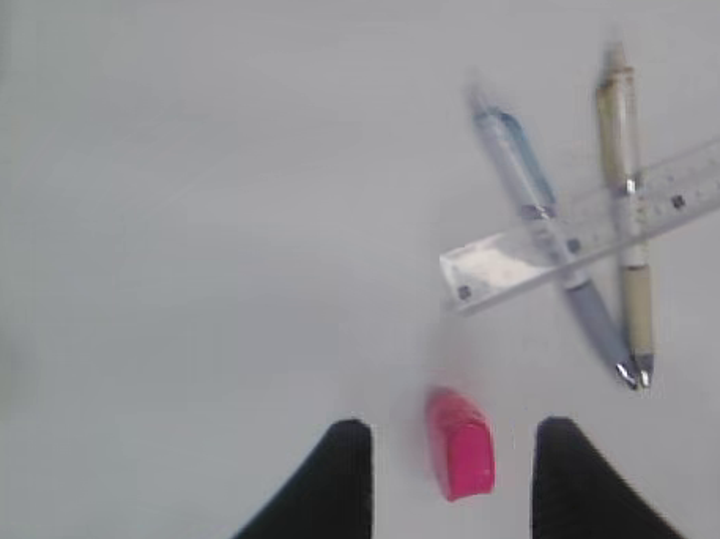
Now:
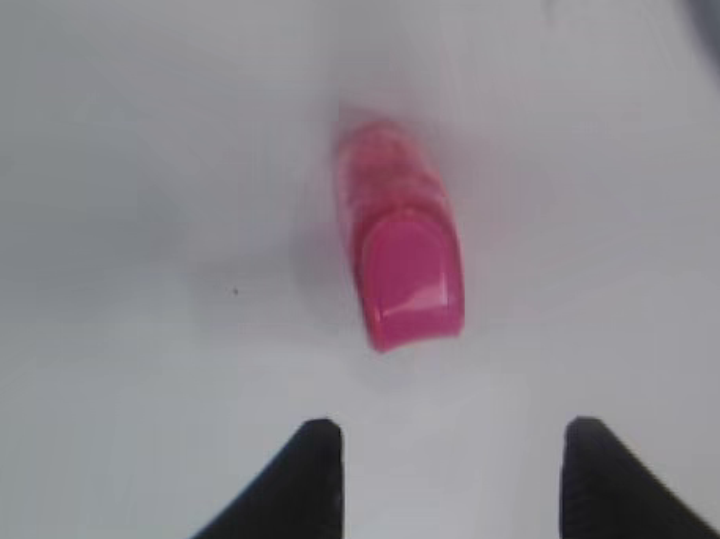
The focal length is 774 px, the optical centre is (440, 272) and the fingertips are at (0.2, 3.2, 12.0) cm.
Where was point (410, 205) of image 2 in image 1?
[471, 421]
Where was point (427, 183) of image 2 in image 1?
[477, 414]
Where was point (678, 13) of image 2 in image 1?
[584, 342]
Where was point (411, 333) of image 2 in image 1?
[470, 488]
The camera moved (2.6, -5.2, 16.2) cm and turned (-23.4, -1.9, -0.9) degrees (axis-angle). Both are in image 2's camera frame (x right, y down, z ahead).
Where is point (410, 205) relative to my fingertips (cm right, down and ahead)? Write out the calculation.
Same point in image 1: (471, 421)
Lens distortion: small
With the camera's turn undone = (471, 421) rotated by (23.4, 1.9, 0.9) degrees = (498, 101)
Disparity in y = 101 − 205 = -104 px
Pixels from centre = 101 − 272 = -171 px
Depth = (focal length × move down − pixels from centre × move ahead) ÷ disparity = (774 × (-5.2) − (-171) × 16.2) ÷ (-104) = (-4024.8 − (-2770.2)) ÷ (-104) = -1254.6 ÷ (-104) = 12.1 cm
Right of the camera = (x − centre x) × depth ÷ focal length = (410 − 440) × 12.1 ÷ 774 = -0.5 cm
Down from the camera = (y − centre y) × depth ÷ focal length = (205 − 272) × 12.1 ÷ 774 = -1.0 cm
Offset = (right, down, depth) − fingertips = (-0.5, -1.0, 12.1) − (0.2, 3.2, 12.0) = (-0.7, -4.2, 0.1) cm
Would closing now pinch that exact spot? no
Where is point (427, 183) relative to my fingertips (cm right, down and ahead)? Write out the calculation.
Same point in image 1: (477, 414)
Lens distortion: small
With the camera's turn undone = (477, 414) rotated by (23.4, 1.9, 0.9) degrees = (504, 94)
Disparity in y = 94 − 183 = -89 px
Pixels from centre = 94 − 272 = -178 px
Depth = (focal length × move down − pixels from centre × move ahead) ÷ disparity = (774 × (-5.2) − (-178) × 16.2) ÷ (-89) = (-4024.8 − (-2883.6)) ÷ (-89) = -1141.2 ÷ (-89) = 12.8 cm
Right of the camera = (x − centre x) × depth ÷ focal length = (427 − 440) × 12.8 ÷ 774 = -0.2 cm
Down from the camera = (y − centre y) × depth ÷ focal length = (183 − 272) × 12.8 ÷ 774 = -1.5 cm
Offset = (right, down, depth) − fingertips = (-0.2, -1.5, 12.8) − (0.2, 3.2, 12.0) = (-0.4, -4.7, 0.8) cm
Would closing now pinch that exact spot? no
